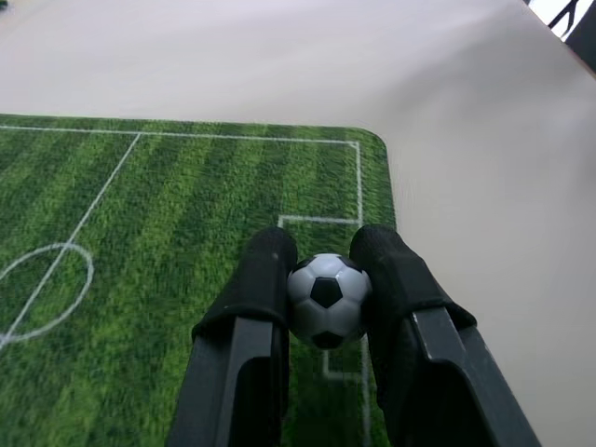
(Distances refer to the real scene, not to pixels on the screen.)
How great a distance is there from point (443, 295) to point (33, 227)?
0.163m

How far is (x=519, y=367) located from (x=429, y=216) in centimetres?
6.2

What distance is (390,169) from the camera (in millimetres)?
169

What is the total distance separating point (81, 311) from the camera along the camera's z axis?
125 mm

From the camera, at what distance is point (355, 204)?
0.503 ft

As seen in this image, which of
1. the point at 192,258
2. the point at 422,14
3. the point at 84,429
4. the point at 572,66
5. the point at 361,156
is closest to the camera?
the point at 84,429

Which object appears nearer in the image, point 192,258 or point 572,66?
point 192,258

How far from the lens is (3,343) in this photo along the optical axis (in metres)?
0.119

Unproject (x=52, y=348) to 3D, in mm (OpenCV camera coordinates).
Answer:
(-79, 40, 117)

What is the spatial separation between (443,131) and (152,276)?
0.503 feet

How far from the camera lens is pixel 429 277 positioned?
0.232 ft

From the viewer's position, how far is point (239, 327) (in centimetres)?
6.1

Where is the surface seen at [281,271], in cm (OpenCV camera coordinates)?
(-0.3, 1.0, 7.5)

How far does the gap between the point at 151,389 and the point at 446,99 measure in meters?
0.203

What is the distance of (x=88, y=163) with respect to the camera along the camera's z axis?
18.1cm

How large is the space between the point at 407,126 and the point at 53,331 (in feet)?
0.583

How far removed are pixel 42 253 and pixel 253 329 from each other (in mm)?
125

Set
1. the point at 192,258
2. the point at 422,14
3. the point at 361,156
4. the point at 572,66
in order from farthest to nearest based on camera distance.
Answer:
the point at 422,14
the point at 572,66
the point at 361,156
the point at 192,258

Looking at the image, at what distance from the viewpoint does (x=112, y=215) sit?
0.156 metres

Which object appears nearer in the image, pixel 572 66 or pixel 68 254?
pixel 68 254

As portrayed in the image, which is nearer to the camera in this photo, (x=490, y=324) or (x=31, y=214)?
(x=490, y=324)

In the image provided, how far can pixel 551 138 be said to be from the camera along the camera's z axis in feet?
0.592

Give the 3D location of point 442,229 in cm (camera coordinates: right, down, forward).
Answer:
(5.7, 0.2, 14.3)
